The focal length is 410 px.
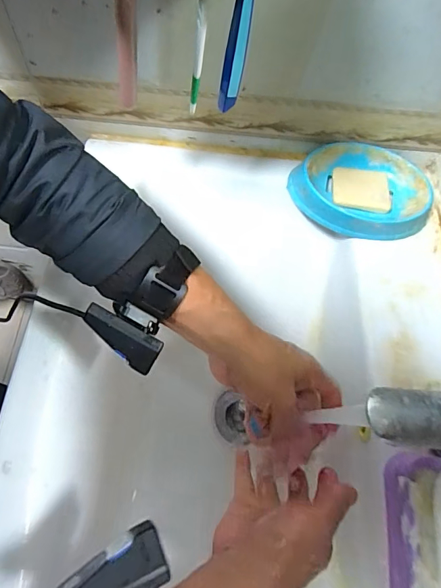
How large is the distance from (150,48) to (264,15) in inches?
4.60

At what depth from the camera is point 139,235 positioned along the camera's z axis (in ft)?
1.027

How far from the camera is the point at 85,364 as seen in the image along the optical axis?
1.443 feet

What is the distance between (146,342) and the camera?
13.66 inches

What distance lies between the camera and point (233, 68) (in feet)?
0.982

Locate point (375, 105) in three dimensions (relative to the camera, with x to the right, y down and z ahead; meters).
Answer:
(0.169, -0.209, 0.435)

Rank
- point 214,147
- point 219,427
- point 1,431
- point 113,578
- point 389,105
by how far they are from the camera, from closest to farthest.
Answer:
point 113,578
point 1,431
point 389,105
point 214,147
point 219,427

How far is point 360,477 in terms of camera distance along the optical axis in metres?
0.532

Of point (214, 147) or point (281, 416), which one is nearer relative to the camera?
point (281, 416)

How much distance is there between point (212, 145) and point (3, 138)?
30.8 cm

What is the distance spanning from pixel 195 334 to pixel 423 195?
316 mm

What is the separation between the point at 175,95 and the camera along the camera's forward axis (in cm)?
42.3

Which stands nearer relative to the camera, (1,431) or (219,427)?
(1,431)

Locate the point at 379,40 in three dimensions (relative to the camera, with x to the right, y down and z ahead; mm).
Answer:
(150, -237, 356)

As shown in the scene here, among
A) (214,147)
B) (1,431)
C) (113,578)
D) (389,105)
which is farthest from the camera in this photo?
(214,147)

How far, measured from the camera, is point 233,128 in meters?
0.478

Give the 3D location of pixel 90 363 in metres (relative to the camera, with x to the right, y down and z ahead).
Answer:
(-0.139, 0.067, 0.450)

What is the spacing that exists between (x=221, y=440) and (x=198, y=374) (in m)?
0.078

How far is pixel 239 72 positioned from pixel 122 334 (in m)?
0.233

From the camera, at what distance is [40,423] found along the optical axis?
0.392m

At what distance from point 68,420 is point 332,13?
1.473ft

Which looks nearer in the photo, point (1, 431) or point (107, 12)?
point (107, 12)

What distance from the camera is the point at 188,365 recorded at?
0.565 m
